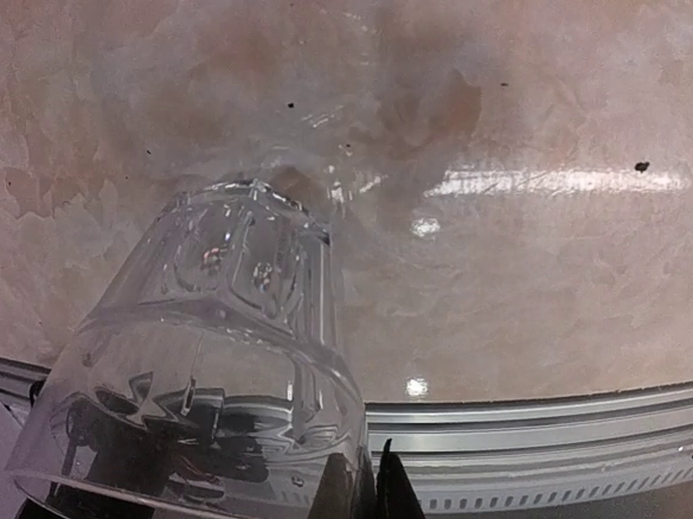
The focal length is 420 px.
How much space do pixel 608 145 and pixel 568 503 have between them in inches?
10.47

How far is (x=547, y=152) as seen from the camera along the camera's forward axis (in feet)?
0.41

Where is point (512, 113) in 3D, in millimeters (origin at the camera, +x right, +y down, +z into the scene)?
(52, -46, 120)

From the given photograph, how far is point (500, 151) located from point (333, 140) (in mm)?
55

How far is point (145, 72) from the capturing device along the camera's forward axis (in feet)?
0.42

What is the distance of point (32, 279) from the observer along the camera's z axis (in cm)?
19.6

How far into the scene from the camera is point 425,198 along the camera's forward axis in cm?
14.0

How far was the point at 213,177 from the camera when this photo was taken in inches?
5.80

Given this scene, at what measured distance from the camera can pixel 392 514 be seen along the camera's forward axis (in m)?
0.07

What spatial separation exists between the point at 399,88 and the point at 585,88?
60mm

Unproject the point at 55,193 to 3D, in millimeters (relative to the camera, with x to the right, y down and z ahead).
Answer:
(-136, -31, 162)

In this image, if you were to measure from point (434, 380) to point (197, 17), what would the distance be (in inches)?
7.04

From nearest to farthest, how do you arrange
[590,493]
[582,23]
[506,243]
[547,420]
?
1. [582,23]
2. [506,243]
3. [547,420]
4. [590,493]

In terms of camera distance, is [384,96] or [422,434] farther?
[422,434]

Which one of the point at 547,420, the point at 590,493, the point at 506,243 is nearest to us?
the point at 506,243

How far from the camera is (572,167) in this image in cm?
12.5

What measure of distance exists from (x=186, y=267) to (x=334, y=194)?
60mm

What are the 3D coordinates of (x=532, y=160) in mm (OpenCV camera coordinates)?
(61, -33, 127)

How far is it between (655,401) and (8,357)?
17.81 inches

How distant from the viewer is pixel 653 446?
0.20m

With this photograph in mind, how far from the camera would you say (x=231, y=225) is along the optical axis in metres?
0.11

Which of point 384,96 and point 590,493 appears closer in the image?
point 384,96

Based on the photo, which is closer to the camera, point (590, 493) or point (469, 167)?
point (469, 167)
